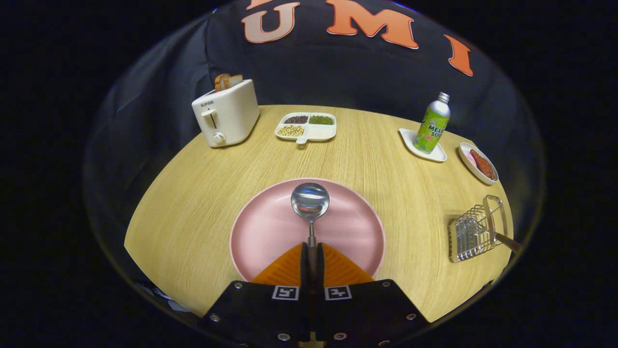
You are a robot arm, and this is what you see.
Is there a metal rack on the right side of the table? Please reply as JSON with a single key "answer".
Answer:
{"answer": "yes"}
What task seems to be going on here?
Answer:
Preparing or serving breakfast with a spoon
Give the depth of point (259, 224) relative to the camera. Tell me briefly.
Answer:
It's about 21.7 centimeters away.
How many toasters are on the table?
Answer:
There is one toaster on the table.
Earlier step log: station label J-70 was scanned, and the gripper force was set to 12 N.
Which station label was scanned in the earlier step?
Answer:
J-70
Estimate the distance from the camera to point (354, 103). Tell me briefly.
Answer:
It's about 60.9 centimeters away.
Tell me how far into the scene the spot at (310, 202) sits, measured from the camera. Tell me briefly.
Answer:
17.0 centimeters, roughly.
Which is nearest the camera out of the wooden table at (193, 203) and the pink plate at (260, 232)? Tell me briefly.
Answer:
Pretty sure it's the pink plate.
